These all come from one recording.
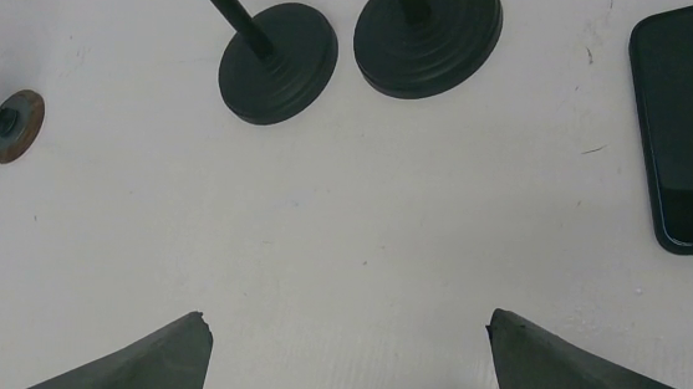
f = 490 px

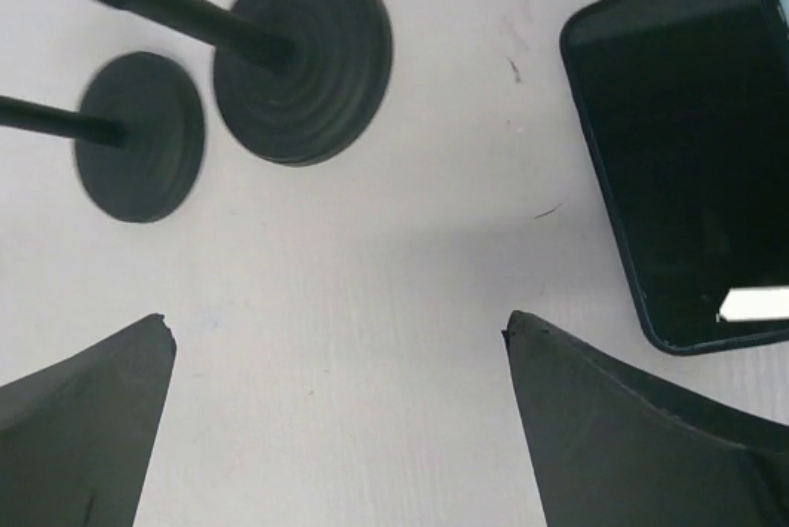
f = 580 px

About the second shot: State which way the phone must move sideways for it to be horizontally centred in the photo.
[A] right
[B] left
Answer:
[B]
